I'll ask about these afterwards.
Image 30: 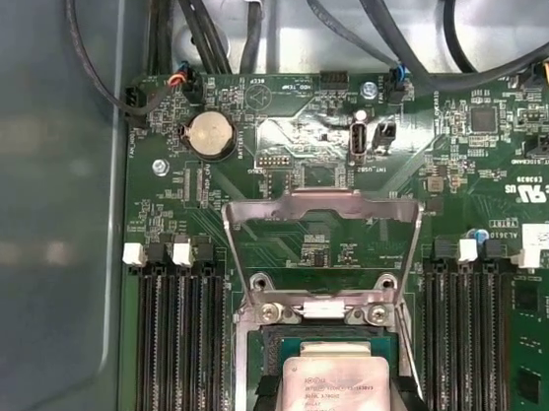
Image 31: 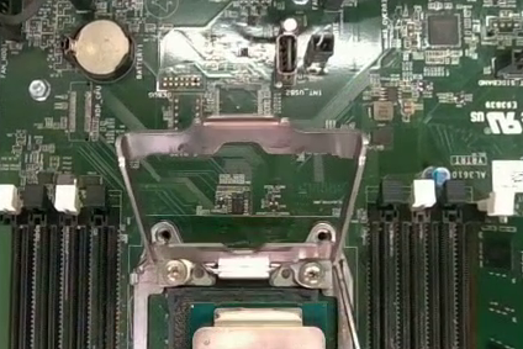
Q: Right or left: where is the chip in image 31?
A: Right.
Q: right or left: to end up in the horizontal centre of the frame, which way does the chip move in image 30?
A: Left.
